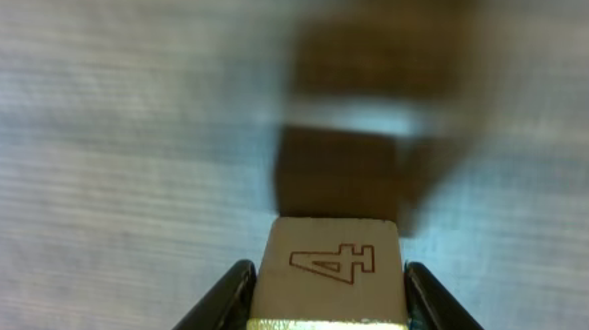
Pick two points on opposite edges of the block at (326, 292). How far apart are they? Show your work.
True size ≈ 2.8 cm
Opposite edges: (255, 292), (404, 292)
Apparent size = 404 - 255 = 149 px
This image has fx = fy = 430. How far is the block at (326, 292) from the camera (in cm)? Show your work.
Distance from the camera = focal length * true size / apparent size = 430 * 2.8 / 149 = 8.1 cm
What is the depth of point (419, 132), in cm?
8.9
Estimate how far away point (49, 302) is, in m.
0.141
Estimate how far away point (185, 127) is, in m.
0.097
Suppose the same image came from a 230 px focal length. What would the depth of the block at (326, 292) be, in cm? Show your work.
Distance from the camera = focal length * true size / apparent size = 230 * 2.8 / 149 = 4.3 cm
